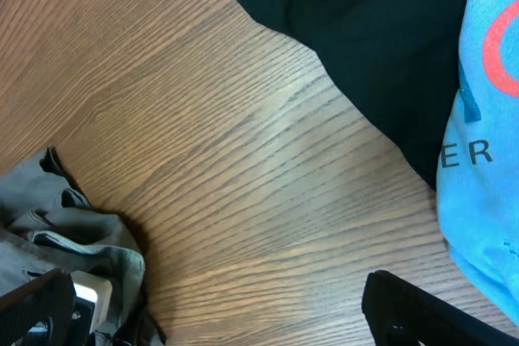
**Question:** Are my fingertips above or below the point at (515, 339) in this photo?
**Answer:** above

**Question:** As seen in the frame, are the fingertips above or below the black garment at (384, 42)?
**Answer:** below

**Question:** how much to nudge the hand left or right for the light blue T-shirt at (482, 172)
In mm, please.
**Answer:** right 157 mm

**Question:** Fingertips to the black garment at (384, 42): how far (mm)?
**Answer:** 191 mm

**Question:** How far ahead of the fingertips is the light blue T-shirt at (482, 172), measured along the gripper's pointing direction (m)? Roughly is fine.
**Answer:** 0.10 m

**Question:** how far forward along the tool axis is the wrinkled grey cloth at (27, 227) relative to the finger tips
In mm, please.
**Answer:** 263 mm

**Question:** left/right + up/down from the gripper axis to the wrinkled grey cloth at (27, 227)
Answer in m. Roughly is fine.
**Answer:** left 0.25 m, down 0.16 m

